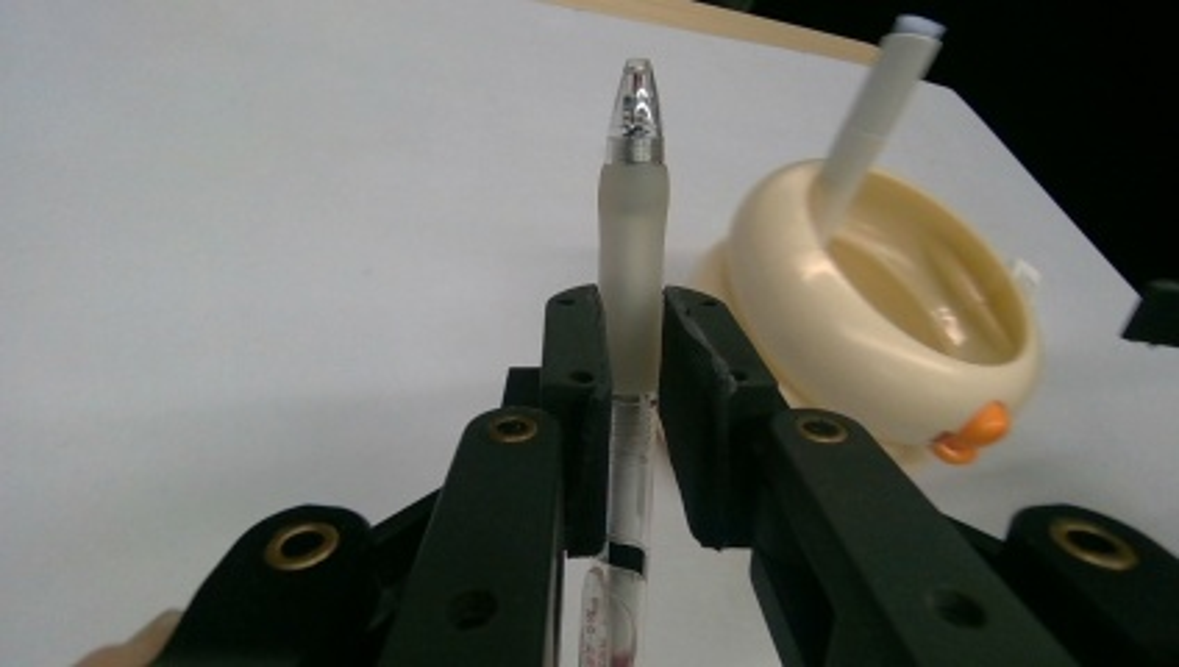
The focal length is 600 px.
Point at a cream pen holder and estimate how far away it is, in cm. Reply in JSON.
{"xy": [893, 298], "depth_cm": 22.7}
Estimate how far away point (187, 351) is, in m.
0.188
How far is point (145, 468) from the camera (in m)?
0.166
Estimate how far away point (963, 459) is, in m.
0.165
